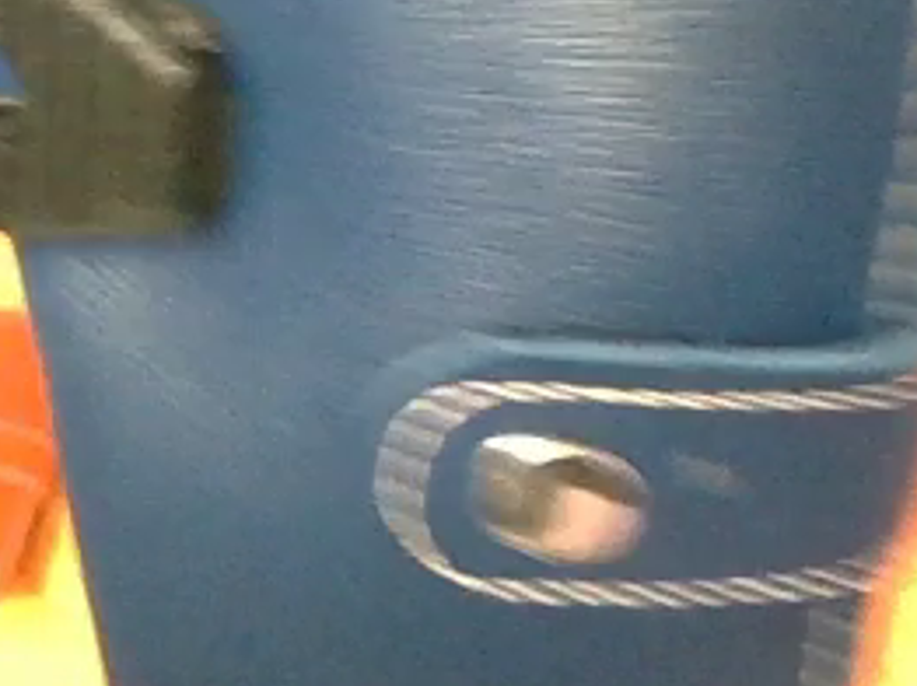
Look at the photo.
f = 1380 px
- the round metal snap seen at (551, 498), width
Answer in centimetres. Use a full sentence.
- For the round metal snap seen at (551, 498), the width is 1.2 cm.
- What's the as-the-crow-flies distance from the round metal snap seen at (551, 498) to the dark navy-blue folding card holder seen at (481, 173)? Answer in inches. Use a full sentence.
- Taking depth into account, the round metal snap seen at (551, 498) and the dark navy-blue folding card holder seen at (481, 173) are 0.9 in apart.
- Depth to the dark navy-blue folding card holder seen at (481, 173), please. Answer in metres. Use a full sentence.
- In camera coordinates, the dark navy-blue folding card holder seen at (481, 173) has a depth of 0.087 m.
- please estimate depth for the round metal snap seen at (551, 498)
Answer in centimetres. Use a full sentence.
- The depth of the round metal snap seen at (551, 498) is 9.1 cm.
